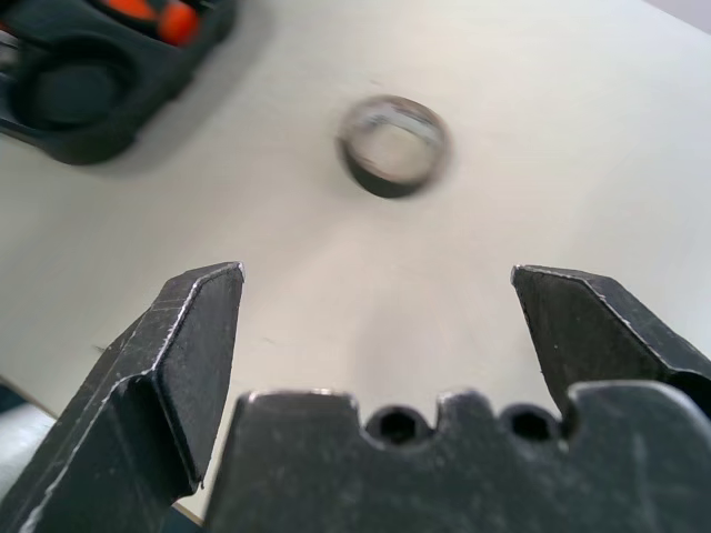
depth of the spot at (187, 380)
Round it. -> Relative to the camera, the spot at (187, 380) sits at a depth of 7 cm.
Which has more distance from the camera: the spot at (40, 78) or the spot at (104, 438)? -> From the camera's viewpoint, the farther of the spot at (104, 438) and the spot at (40, 78) is the spot at (40, 78).
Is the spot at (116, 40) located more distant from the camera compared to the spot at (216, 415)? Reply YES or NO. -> YES
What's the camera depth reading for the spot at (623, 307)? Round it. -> Looking through the camera, the spot at (623, 307) is about 7 cm away.
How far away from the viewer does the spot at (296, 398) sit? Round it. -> The distance from the camera to the spot at (296, 398) is 5 cm.
